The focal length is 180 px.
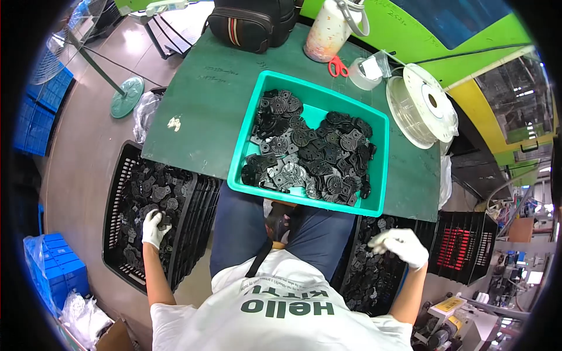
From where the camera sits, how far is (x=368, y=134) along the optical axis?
1.460 ft

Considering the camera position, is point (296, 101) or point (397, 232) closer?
point (397, 232)

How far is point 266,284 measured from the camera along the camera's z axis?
30.3 cm

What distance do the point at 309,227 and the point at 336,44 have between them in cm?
53.0

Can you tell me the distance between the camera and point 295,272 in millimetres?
410

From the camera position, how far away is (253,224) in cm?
47.9

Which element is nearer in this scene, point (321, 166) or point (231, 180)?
point (231, 180)

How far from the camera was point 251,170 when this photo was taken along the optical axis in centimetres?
37.1

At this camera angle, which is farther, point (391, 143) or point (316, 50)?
point (391, 143)

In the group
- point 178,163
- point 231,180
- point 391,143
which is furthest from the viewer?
point 391,143

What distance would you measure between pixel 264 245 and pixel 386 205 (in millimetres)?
377

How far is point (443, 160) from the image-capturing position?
108.8 centimetres

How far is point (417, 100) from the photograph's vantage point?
41.0cm

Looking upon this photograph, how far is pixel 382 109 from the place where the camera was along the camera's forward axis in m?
0.494

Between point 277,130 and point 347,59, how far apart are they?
396mm

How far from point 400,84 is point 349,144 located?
1.132 ft

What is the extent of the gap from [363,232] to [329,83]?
22.31 inches

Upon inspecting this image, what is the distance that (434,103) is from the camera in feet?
1.431

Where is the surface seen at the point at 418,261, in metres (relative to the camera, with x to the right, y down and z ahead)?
(0.276, 0.180, 0.282)

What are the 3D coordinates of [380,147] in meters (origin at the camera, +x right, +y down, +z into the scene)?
(0.229, -0.075, 0.408)

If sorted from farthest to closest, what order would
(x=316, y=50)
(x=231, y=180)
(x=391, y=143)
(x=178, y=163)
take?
1. (x=391, y=143)
2. (x=316, y=50)
3. (x=178, y=163)
4. (x=231, y=180)

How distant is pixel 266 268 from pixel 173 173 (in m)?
0.454

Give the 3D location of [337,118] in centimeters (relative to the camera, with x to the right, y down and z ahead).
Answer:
(12.2, -15.0, 43.0)
